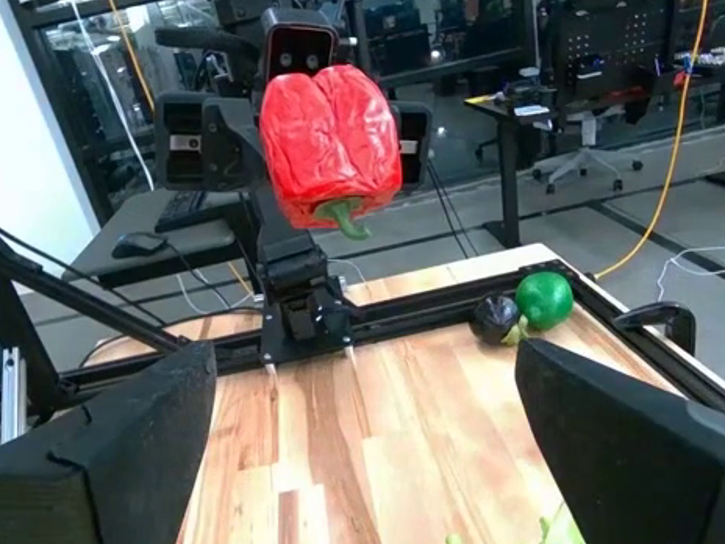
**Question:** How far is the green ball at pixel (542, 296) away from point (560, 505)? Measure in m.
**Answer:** 0.265 m

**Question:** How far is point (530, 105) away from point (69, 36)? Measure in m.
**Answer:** 2.856 m

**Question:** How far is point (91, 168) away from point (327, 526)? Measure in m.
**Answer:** 3.632 m

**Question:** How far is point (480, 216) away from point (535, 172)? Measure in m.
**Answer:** 0.643 m

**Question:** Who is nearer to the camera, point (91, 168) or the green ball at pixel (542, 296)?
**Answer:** the green ball at pixel (542, 296)

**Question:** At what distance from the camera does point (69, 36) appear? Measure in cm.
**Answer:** 310.5 cm

